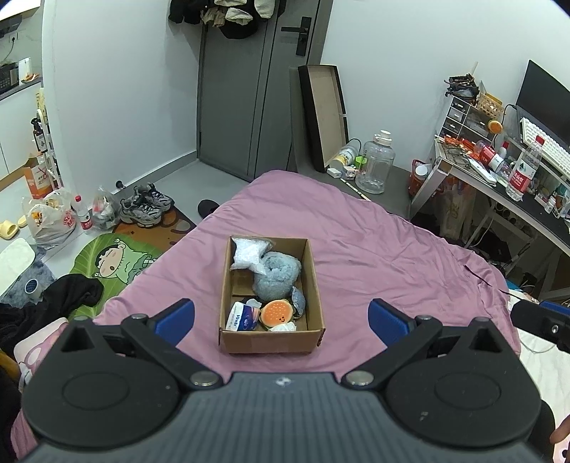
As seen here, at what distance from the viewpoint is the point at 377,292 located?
21.74 inches

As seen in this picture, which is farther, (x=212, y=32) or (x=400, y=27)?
(x=212, y=32)

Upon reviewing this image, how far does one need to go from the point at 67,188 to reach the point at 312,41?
1.493m

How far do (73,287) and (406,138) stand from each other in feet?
5.275

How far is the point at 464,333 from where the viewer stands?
2.95 inches

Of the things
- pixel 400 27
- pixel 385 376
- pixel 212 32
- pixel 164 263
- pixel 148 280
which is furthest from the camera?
pixel 212 32

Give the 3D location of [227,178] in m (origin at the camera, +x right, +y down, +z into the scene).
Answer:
(-0.356, -0.387, 1.685)

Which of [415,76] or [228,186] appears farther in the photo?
[228,186]

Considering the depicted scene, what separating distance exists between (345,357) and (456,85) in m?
1.042

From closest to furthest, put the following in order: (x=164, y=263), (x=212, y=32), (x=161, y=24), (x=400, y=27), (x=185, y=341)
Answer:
(x=185, y=341) < (x=164, y=263) < (x=400, y=27) < (x=161, y=24) < (x=212, y=32)

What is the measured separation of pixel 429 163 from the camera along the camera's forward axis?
1026mm

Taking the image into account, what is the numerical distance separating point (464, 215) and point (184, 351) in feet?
3.667

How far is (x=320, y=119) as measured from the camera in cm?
96.2

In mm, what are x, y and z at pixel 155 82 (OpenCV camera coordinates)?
(-710, -868, 1183)

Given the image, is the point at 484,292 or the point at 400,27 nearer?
the point at 484,292

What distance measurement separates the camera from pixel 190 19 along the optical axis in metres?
1.029

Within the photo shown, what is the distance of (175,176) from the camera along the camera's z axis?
1619 mm

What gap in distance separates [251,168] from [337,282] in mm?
1240

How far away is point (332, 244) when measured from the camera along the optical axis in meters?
0.652

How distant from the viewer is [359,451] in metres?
0.037

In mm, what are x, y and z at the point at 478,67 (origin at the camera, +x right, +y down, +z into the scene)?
(807, -698, 693)

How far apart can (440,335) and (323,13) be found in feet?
4.463

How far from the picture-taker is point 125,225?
47.93 inches
